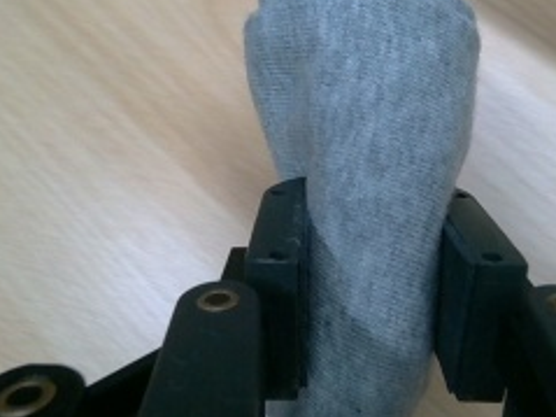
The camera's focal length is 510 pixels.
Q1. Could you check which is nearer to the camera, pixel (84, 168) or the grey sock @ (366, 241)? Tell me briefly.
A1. Depth-wise, of pixel (84, 168) and the grey sock @ (366, 241), the nearer is the grey sock @ (366, 241).

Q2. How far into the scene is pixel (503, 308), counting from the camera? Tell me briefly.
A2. Pixel (503, 308) appears at a camera distance of 2.9 inches.

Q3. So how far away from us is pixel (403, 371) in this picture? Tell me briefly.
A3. Pixel (403, 371) has a depth from the camera of 3.2 inches.

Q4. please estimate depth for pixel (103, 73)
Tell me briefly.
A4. Measured from the camera, pixel (103, 73) is 6.5 inches away.

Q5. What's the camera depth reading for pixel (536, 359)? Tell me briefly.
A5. Measured from the camera, pixel (536, 359) is 2.4 inches away.

